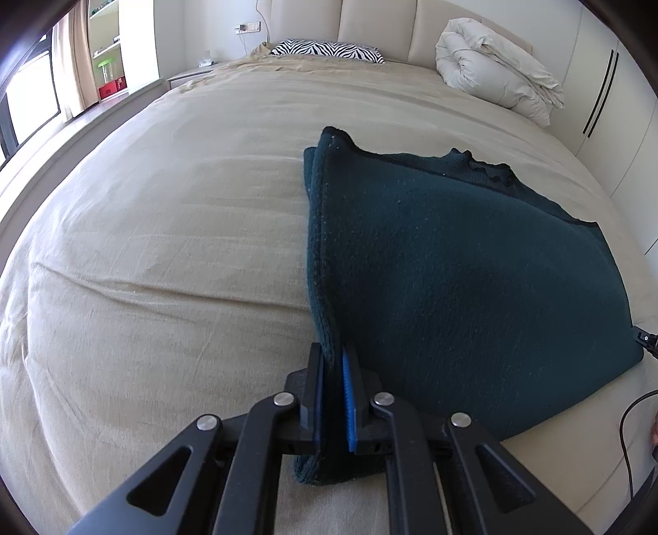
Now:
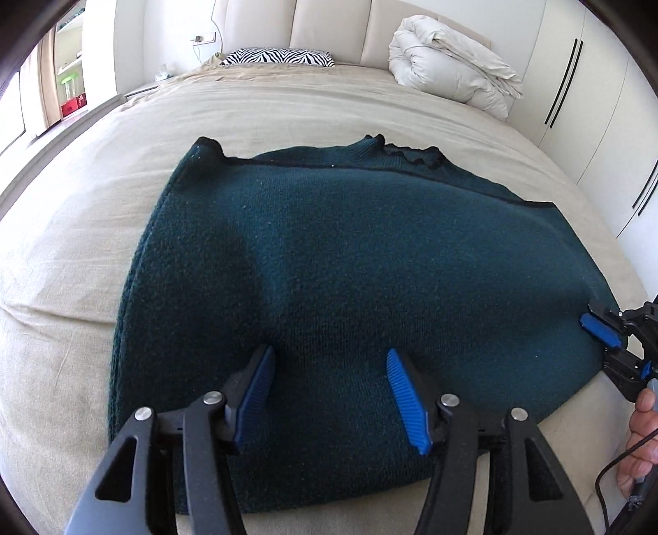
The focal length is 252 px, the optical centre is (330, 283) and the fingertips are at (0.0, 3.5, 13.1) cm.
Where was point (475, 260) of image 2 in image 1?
[552, 270]
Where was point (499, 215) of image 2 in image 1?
[560, 232]
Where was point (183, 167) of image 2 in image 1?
[324, 156]
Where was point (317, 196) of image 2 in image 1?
[451, 203]
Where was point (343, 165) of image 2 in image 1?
[449, 175]
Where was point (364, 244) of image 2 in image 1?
[491, 252]
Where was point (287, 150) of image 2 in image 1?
[398, 155]
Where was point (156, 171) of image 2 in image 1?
[272, 156]
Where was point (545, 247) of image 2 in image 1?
[592, 264]
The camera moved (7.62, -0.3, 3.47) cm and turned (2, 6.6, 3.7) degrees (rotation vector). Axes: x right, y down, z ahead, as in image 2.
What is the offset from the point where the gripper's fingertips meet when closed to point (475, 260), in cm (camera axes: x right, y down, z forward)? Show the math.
Match in image 1: (552, 270)
Lens distortion: too large to triangulate
Estimated depth ≈ 14.7 cm
Right of the camera ≈ 9.6 cm
Down from the camera ≈ -1.6 cm
From the fingertips = (right, down, depth) − fingertips = (9.6, -1.6, 14.7) − (0.0, 3.5, 13.1) = (9.6, -5.1, 1.6) cm
If I closed now, would that point be between the fingertips? no
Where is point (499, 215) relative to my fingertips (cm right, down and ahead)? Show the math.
Match in image 1: (560, 232)
Lens distortion: too large to triangulate
Estimated depth ≈ 18.9 cm
Right of the camera ≈ 15.6 cm
Down from the camera ≈ -6.3 cm
From the fingertips = (right, down, depth) − fingertips = (15.6, -6.3, 18.9) − (0.0, 3.5, 13.1) = (15.6, -9.8, 5.8) cm
If I closed now, would that point be between the fingertips? no
